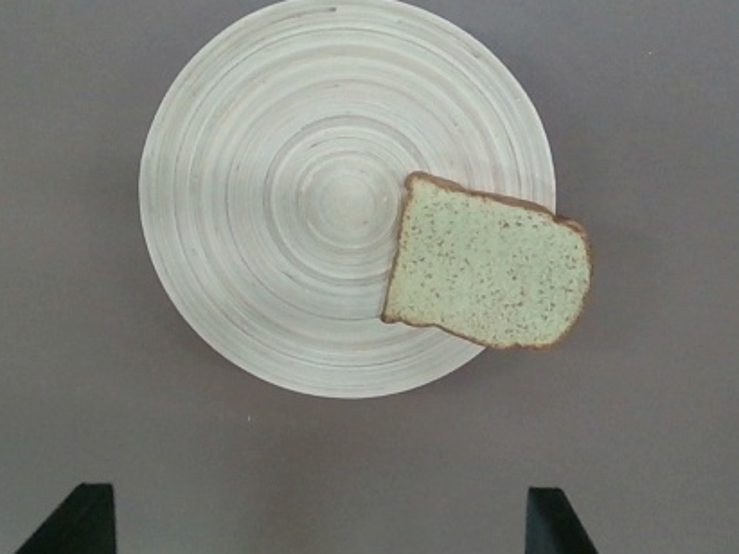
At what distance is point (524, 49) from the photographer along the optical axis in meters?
0.503

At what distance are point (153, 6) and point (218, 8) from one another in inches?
1.85

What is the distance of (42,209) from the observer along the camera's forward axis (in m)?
0.546

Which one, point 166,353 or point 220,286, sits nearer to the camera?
point 220,286

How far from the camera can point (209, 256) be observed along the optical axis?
53.2 cm

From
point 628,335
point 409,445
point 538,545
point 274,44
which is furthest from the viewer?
point 409,445

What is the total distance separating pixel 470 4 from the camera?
49.3cm

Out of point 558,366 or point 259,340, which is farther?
point 558,366

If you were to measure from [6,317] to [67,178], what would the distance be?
0.133m

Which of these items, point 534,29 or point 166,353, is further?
point 166,353

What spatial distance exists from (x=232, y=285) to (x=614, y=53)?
33.5cm

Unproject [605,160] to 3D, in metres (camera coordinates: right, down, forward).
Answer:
(0.180, -0.089, 0.529)

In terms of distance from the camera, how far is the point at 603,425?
60.4 cm

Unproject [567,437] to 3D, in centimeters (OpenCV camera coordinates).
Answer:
(17.0, 13.8, 60.8)

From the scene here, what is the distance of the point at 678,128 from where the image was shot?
518 mm

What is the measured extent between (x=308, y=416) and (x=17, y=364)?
250 millimetres

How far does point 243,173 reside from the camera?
52.1 cm

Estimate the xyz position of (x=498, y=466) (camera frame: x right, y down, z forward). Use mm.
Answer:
(113, 165, 619)

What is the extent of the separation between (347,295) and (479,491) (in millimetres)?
221

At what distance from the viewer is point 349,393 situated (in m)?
0.553

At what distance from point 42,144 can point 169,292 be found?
0.152 m

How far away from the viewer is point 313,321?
21.86 inches

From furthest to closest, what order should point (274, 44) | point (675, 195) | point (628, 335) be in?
point (628, 335) > point (675, 195) > point (274, 44)
